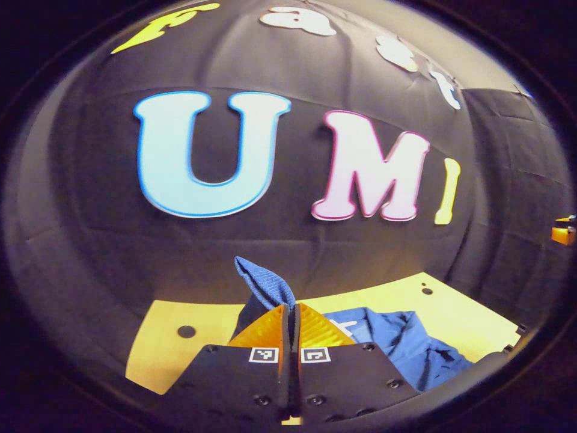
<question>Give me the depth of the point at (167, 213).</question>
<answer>36.2 cm.</answer>
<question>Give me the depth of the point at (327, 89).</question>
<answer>34.4 cm.</answer>
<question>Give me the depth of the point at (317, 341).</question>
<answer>7.5 cm.</answer>
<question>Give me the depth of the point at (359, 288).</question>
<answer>60.0 cm.</answer>
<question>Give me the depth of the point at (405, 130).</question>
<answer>41.6 cm.</answer>
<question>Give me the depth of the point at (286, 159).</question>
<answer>39.0 cm.</answer>
